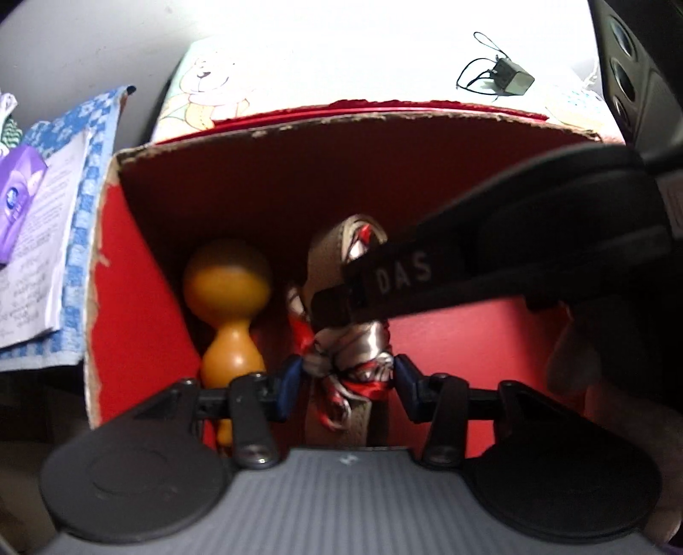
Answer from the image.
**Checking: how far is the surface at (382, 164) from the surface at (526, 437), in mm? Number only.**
140

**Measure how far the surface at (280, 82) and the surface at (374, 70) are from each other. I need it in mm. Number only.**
124

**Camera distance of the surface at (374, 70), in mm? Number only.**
348

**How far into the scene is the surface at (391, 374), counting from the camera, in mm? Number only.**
130

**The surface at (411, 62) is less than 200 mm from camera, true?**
No

